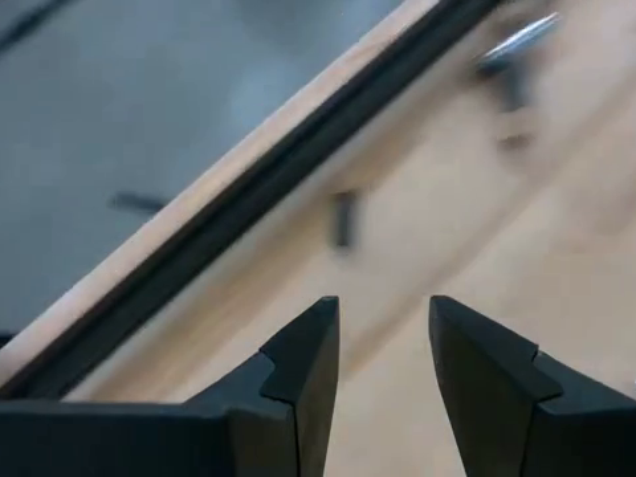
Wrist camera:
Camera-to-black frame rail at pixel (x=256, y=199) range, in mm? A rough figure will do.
240 mm.
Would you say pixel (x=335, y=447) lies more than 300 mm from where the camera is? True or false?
False.
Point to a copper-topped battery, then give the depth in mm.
Not visible.
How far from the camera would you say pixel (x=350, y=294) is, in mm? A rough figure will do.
232 mm.
